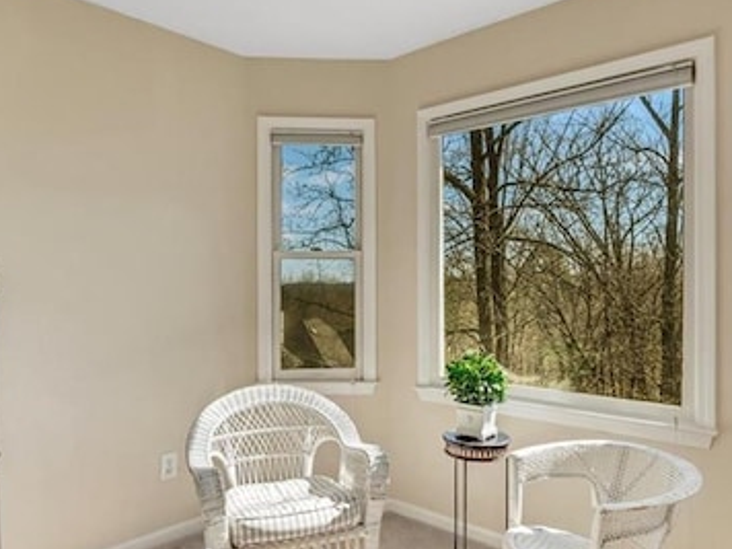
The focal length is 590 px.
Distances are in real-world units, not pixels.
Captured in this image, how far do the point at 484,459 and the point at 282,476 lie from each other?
0.99 metres

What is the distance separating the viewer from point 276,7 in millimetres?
2624

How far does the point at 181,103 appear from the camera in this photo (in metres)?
2.92

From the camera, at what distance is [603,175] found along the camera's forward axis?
2558 millimetres

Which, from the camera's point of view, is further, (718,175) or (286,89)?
(286,89)

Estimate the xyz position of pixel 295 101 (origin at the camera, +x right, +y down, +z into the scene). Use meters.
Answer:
(-0.38, -0.93, 3.18)

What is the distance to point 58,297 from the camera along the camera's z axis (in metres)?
2.51

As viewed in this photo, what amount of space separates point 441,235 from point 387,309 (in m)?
0.49

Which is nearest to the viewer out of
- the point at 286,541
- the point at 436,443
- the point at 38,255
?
the point at 286,541

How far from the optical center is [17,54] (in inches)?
94.4

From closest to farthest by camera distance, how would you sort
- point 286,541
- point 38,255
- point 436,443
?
point 286,541
point 38,255
point 436,443

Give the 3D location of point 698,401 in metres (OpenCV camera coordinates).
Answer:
(1.25, 0.48, 2.19)

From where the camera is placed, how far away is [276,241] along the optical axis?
321cm

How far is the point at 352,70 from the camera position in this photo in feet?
10.5

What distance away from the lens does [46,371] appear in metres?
2.47

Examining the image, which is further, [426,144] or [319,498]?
[426,144]

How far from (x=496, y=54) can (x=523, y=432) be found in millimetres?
1776

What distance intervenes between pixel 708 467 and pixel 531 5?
203 cm

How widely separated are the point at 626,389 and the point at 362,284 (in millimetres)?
1423

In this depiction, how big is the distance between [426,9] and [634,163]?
113 centimetres

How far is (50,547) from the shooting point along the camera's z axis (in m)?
2.48

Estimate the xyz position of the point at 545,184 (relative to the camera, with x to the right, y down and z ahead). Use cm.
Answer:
(84, -42, 274)

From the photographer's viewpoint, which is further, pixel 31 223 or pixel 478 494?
pixel 478 494
